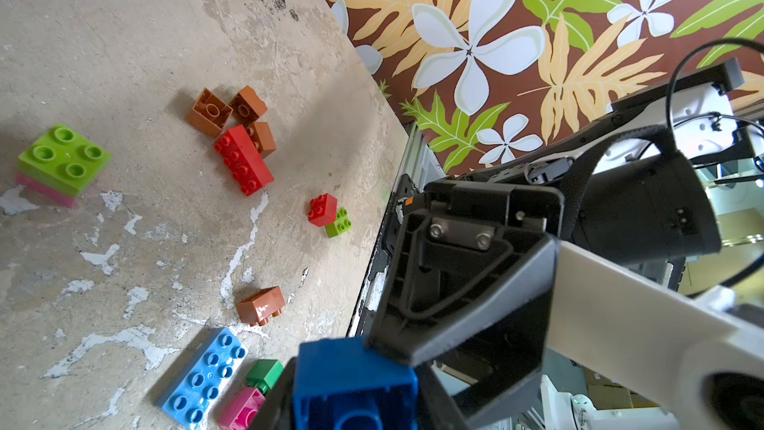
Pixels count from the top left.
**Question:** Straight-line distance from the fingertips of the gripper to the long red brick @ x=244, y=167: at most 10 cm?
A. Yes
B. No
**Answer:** B

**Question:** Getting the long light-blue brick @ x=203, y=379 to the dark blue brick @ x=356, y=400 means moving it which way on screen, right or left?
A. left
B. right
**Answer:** B

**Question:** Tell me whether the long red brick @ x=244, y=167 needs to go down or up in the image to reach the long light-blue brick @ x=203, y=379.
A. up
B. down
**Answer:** B

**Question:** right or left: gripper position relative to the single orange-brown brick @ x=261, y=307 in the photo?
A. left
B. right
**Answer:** B

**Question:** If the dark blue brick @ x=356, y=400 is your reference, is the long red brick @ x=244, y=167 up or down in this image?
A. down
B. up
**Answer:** B

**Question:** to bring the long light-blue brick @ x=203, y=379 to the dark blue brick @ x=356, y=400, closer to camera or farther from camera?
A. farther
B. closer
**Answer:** B

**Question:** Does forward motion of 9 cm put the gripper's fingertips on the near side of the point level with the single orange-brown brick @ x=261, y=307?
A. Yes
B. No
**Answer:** A

